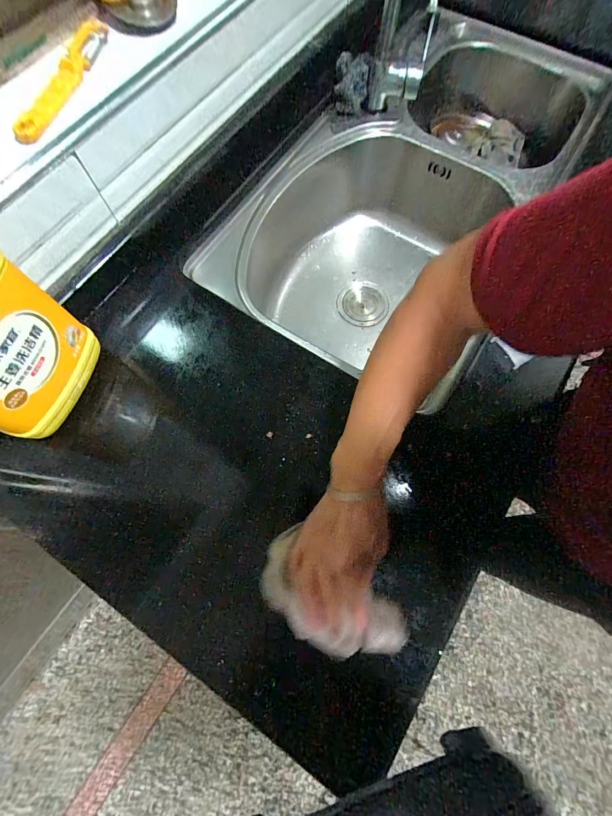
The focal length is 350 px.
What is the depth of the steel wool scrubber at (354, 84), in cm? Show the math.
Opposite edges: (349, 51), (342, 116)
Real span ≈ 11.7 cm
Apparent span = sqrt((349 - 342)^2 + (116 - 51)^2) = 65 px
Depth = focal length * real span / apparent span = 350 * 11.7 / 65 = 63.0 cm
